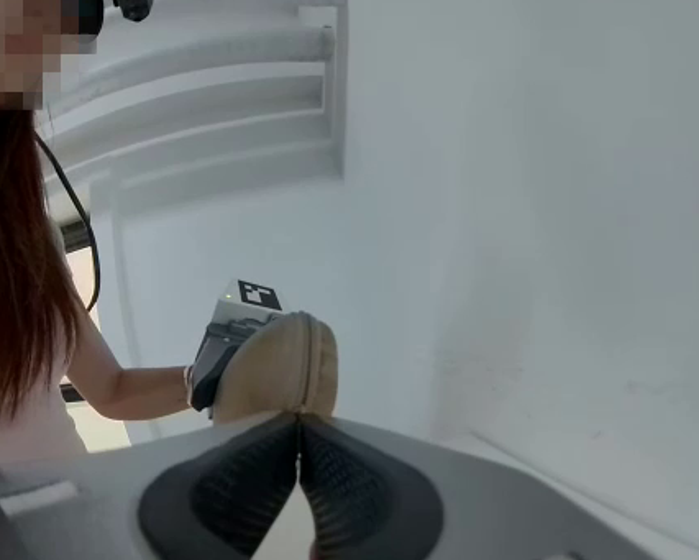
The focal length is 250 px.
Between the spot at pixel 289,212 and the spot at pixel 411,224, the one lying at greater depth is the spot at pixel 289,212.
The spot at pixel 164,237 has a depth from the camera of 32.5 in.
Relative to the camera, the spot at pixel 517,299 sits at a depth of 16.1 in.
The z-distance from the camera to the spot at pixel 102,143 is 29.6 in.
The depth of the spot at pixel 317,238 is 39.6 in.
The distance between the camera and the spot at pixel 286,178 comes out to 39.4 in.
